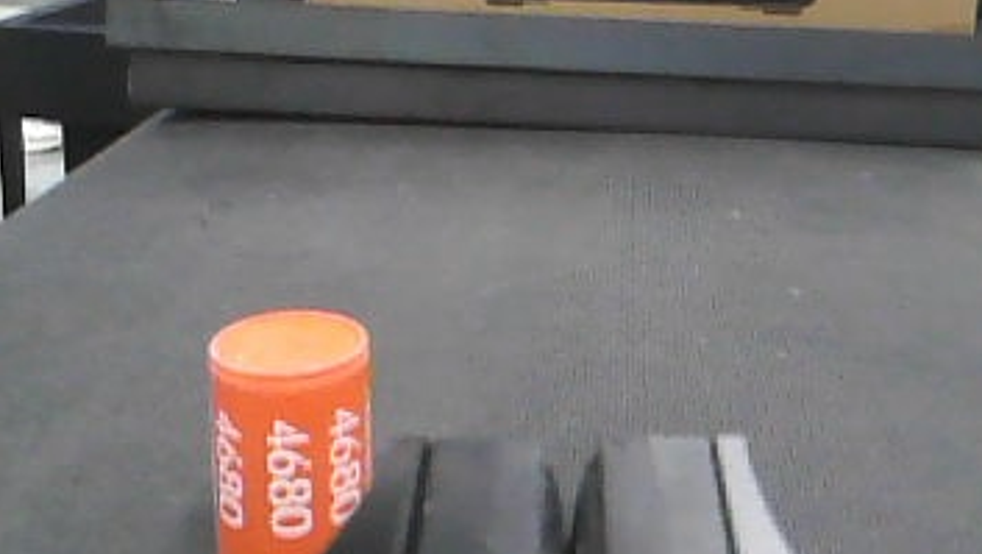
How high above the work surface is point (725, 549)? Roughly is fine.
~193 mm

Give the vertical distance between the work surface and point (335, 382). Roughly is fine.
~75 mm

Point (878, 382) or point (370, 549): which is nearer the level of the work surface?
Point (878, 382)

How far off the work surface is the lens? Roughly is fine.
~244 mm

